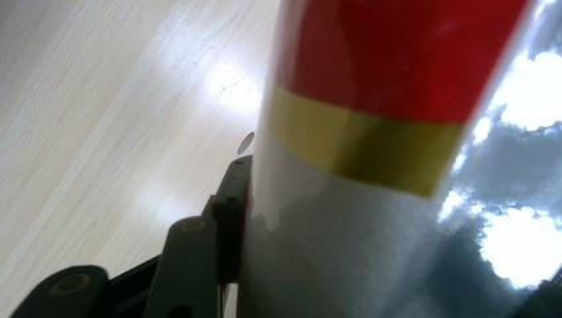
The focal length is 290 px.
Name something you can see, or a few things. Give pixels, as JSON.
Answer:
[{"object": "bag", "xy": [398, 164]}]

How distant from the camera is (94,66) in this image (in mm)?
178

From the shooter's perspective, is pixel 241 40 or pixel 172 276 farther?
pixel 241 40

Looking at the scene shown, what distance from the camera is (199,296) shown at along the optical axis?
0.053 meters

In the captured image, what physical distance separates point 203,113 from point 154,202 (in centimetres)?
10.6

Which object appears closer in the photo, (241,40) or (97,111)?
(97,111)

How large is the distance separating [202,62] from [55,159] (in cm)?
13.3

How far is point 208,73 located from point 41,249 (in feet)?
0.627

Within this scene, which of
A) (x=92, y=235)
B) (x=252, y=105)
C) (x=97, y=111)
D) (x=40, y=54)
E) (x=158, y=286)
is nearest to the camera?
(x=158, y=286)

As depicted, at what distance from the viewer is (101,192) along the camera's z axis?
0.761 feet

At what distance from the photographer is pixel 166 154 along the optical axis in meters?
0.277

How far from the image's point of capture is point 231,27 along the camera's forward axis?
26.0 centimetres

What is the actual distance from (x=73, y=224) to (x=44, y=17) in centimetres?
15.5

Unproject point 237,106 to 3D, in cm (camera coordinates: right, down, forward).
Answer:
(-5.1, -6.2, 34.3)

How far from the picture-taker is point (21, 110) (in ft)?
0.513

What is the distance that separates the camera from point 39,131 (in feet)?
0.560

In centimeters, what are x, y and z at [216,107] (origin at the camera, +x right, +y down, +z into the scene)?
(-6.8, -5.4, 30.7)

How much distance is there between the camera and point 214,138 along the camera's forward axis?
33.5cm
